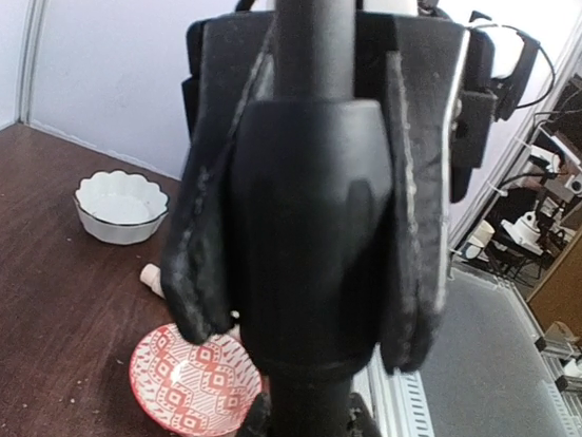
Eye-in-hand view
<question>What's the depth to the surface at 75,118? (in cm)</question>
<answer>64.4 centimeters</answer>
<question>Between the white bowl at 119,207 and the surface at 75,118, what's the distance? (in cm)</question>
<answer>32.2 centimeters</answer>
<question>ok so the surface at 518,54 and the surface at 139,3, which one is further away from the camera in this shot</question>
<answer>the surface at 139,3</answer>
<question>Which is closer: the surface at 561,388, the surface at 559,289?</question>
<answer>the surface at 561,388</answer>
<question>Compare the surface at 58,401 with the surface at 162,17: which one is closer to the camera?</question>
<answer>the surface at 58,401</answer>
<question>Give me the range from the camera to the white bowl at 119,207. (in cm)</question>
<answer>49.1 centimeters</answer>
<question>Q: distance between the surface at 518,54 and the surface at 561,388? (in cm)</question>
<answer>63.0 centimeters</answer>
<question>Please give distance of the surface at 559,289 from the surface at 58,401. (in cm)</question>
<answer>323.2 centimeters</answer>
